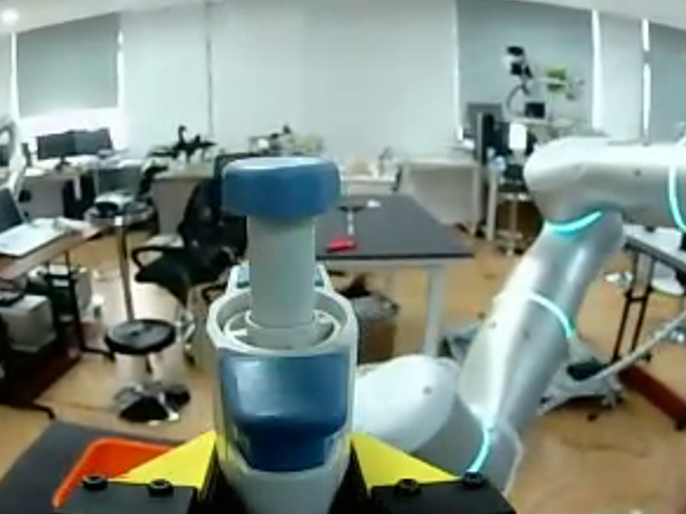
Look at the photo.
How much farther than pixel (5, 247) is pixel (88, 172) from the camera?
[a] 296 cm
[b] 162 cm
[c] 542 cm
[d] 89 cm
[a]
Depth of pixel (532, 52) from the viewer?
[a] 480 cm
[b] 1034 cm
[a]
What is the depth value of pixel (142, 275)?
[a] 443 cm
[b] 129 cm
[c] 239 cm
[c]
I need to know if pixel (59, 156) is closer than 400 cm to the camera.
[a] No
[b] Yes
[a]
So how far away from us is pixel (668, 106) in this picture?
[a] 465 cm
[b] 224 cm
[a]
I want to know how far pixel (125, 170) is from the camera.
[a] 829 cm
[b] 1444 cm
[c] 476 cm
[c]
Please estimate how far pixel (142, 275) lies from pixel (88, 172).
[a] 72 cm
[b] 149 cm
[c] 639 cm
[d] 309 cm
[d]
